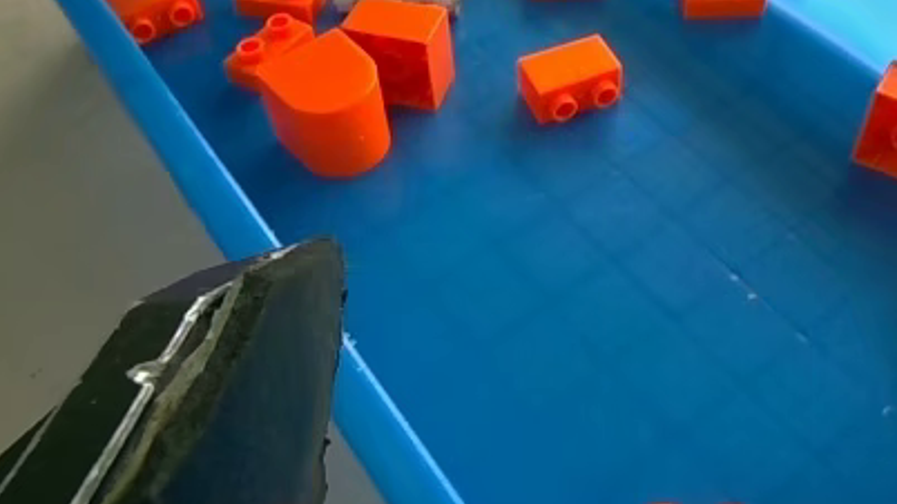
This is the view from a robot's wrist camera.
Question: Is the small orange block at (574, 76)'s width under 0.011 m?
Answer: no

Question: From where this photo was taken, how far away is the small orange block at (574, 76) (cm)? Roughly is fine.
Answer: around 29 cm

